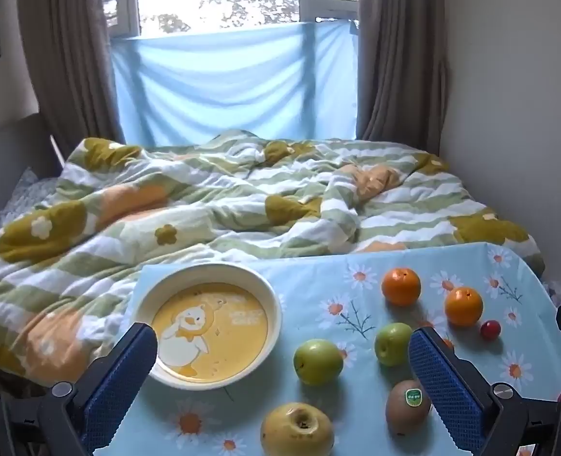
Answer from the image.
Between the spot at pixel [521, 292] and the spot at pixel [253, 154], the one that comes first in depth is the spot at pixel [521, 292].
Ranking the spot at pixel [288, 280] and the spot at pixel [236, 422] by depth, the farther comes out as the spot at pixel [288, 280].
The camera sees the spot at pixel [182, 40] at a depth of 125 centimeters.
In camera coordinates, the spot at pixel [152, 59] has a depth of 128 centimeters.
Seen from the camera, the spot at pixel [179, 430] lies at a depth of 26 centimeters.
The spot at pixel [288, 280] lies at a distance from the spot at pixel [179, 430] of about 27 centimeters.
